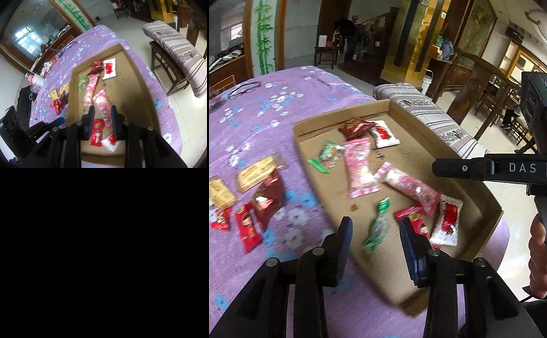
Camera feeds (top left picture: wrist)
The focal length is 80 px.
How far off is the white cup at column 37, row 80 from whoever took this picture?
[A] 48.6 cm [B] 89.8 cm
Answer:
A
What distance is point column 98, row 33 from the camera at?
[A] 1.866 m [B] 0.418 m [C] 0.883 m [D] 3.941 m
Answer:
B
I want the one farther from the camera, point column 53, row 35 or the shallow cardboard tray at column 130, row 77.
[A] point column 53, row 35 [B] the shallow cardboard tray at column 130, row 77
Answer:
A
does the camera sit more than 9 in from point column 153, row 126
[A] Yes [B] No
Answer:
B
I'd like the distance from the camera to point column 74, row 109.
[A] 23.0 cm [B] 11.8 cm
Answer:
A
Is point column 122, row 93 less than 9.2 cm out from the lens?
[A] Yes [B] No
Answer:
B
